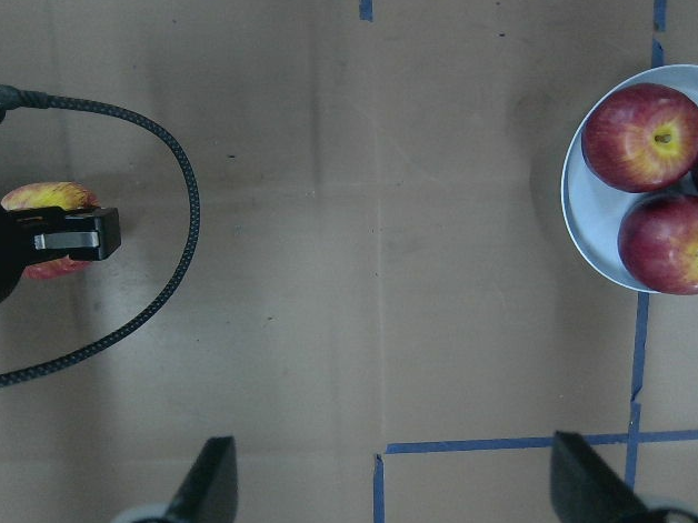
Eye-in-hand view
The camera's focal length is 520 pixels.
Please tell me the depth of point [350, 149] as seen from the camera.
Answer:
42.6 cm
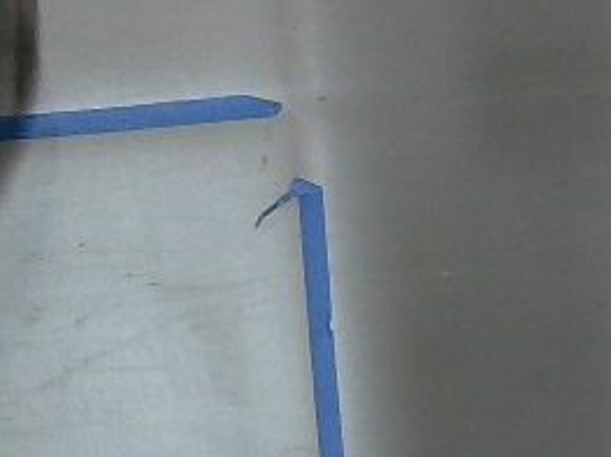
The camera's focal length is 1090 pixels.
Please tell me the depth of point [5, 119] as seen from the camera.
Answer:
43.9 cm
